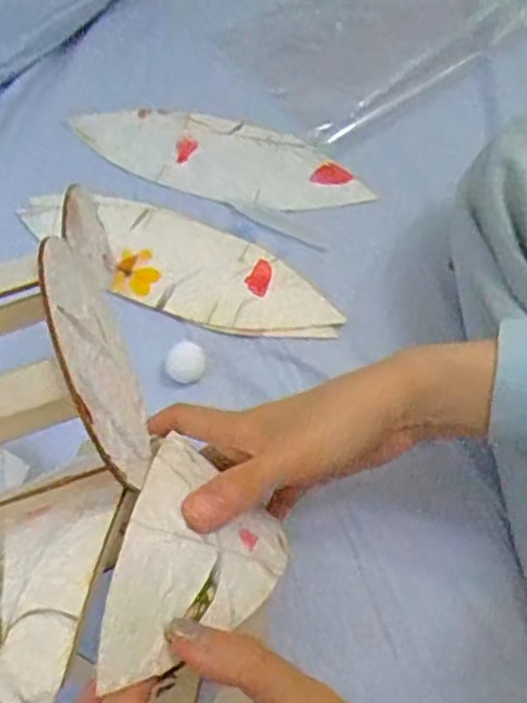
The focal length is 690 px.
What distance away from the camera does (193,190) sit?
0.594 metres

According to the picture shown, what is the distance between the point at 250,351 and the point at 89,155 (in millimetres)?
239

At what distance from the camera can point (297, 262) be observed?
0.554 metres

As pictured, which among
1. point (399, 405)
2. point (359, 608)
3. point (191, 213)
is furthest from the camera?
point (191, 213)

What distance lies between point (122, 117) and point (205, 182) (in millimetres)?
105

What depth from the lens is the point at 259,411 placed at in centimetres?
36.9

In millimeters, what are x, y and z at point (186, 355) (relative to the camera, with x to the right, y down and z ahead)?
(-56, 3, 503)

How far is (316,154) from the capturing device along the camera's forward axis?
0.597 meters

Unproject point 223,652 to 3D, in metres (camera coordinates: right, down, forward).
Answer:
(-0.014, 0.110, 0.249)

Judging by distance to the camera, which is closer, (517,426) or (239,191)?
(517,426)

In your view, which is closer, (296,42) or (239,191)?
(239,191)

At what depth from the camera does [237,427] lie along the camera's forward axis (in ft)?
1.212

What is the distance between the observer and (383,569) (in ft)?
1.465

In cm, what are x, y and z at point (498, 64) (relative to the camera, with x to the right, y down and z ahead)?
(22.1, -26.9, 65.2)

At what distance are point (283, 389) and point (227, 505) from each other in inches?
8.78

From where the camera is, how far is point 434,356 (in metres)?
0.350

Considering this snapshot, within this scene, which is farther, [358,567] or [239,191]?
[239,191]

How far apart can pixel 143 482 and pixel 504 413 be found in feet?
0.607

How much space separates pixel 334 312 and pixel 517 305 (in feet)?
0.496

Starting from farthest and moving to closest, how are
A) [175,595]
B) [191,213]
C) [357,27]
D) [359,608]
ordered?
1. [357,27]
2. [191,213]
3. [359,608]
4. [175,595]

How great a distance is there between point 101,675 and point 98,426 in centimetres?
8.3

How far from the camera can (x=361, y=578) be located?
0.445m

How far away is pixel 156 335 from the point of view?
1.757 feet
